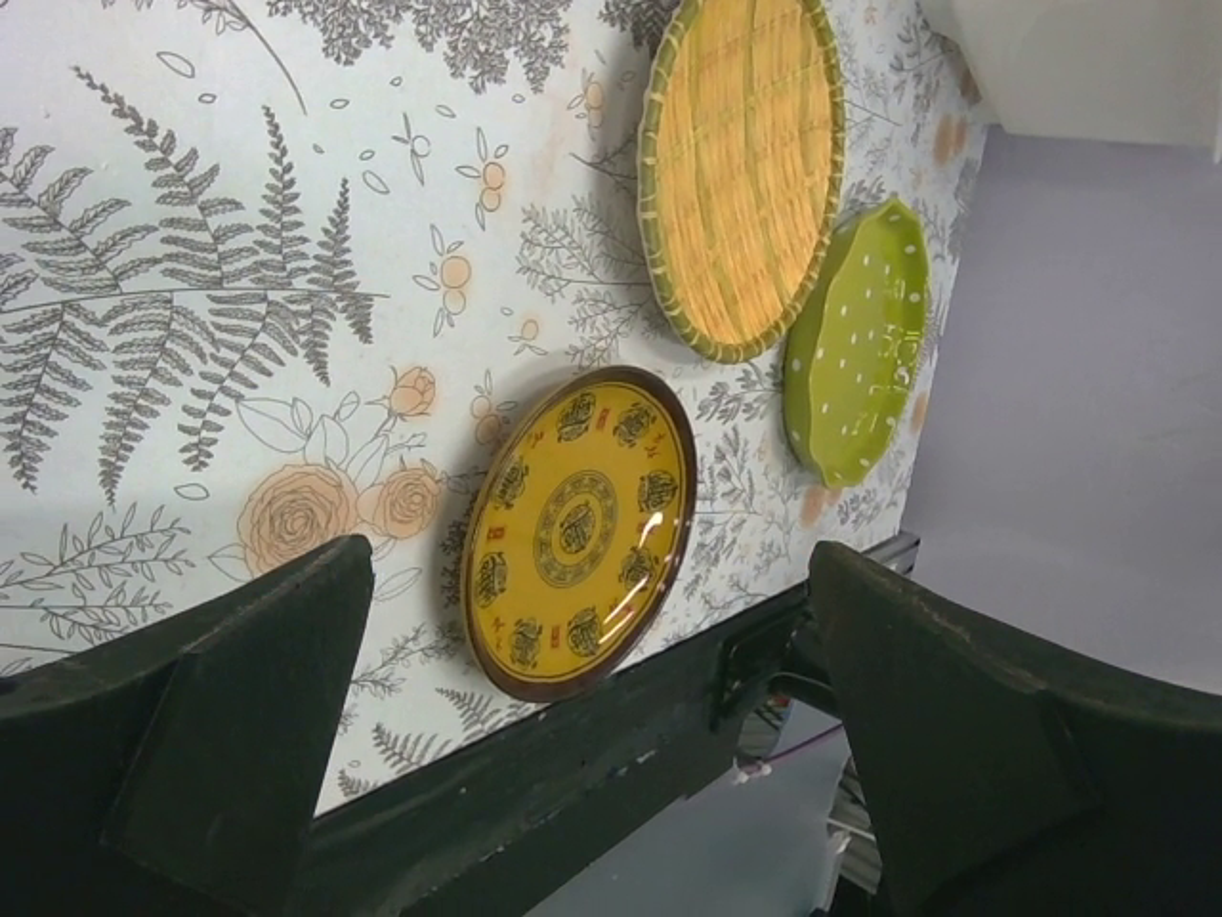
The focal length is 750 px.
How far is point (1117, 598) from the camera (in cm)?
67.7
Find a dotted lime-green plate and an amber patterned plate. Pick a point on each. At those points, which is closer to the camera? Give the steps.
Dotted lime-green plate: at (860, 329), depth ≈ 52.1 cm
Amber patterned plate: at (587, 497), depth ≈ 33.9 cm
Depths: 33.9 < 52.1
Closer: amber patterned plate
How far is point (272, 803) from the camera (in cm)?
10.5
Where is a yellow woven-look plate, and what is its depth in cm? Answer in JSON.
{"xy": [745, 104], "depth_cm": 34.8}
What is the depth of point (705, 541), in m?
0.442
